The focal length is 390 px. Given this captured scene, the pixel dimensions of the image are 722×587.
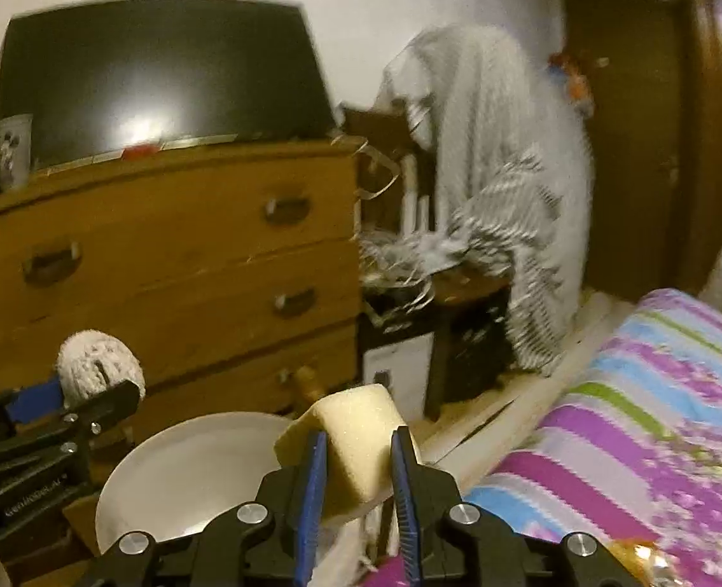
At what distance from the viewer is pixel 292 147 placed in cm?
70.1

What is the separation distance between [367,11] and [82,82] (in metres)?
0.984

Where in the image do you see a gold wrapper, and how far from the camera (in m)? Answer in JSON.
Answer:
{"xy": [644, 568], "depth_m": 0.200}

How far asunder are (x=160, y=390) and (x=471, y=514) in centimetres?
72.0

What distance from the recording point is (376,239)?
1220 mm

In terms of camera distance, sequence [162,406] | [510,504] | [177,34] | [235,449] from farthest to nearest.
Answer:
[177,34] > [162,406] > [235,449] > [510,504]

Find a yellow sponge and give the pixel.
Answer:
(352, 437)

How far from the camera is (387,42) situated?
1.244m

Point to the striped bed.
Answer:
[708, 447]

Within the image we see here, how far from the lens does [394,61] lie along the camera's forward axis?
1.280m

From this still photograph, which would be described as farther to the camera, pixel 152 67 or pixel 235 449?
pixel 152 67

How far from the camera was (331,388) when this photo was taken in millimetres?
948

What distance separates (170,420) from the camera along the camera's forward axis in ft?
2.227

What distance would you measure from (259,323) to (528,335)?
39.19 inches

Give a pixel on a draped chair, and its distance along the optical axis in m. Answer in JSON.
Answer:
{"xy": [505, 192], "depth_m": 1.215}

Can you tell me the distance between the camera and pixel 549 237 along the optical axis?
1365mm

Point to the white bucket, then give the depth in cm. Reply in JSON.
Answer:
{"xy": [155, 478], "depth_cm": 34.4}

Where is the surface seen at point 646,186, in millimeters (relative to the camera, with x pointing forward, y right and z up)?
(1893, 1755, 726)

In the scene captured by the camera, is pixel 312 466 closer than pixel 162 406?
Yes

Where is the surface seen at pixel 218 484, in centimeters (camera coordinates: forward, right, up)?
(40.7, -17.3, -22.5)

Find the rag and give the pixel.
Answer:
(98,364)

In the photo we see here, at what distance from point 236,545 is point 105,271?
0.617 m

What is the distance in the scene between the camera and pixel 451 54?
1.201 metres
